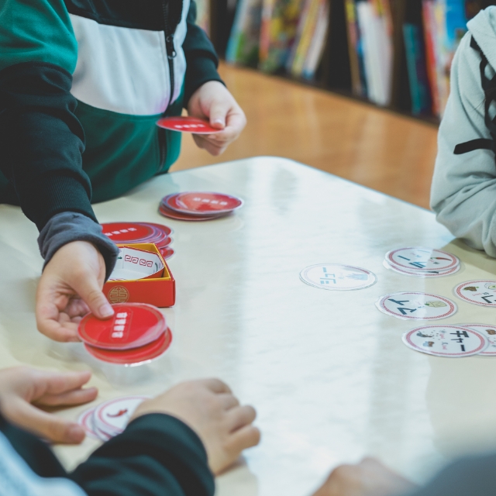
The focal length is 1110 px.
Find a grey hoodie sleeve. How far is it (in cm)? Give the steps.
Location: (76, 232)
Endpoints: (41, 229), (118, 249)
Size in the image = sqrt((118 - 41)^2 + (249 - 229)^2) = 80 px
Real size: about 7.3 cm
Depth = focal length * real size / size in the image = 1110 * 7.3 / 80 = 101.3 cm
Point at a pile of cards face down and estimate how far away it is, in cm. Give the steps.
Location: (126, 335)
Endpoints: (80, 337), (170, 332)
Size in the image = sqrt((170 - 80)^2 + (337 - 332)^2) = 90 px
Real size: about 7.6 cm
Depth = focal length * real size / size in the image = 1110 * 7.6 / 90 = 93.7 cm
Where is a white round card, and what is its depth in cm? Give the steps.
Location: (446, 341)
Endpoints: (402, 338), (488, 343)
Size in the image = sqrt((488 - 402)^2 + (343 - 338)^2) = 86 px
Real size: about 7.3 cm
Depth = focal length * real size / size in the image = 1110 * 7.3 / 86 = 94.2 cm
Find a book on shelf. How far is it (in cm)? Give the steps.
Location: (417, 70)
Endpoints: (410, 23), (421, 114)
Size in the image = sqrt((421 - 410)^2 + (114 - 23)^2) = 92 px
Real size: about 22.5 cm
Depth = focal length * real size / size in the image = 1110 * 22.5 / 92 = 271.5 cm
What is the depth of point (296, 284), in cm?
104.5
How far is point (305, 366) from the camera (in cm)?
91.4
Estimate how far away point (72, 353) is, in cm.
95.0
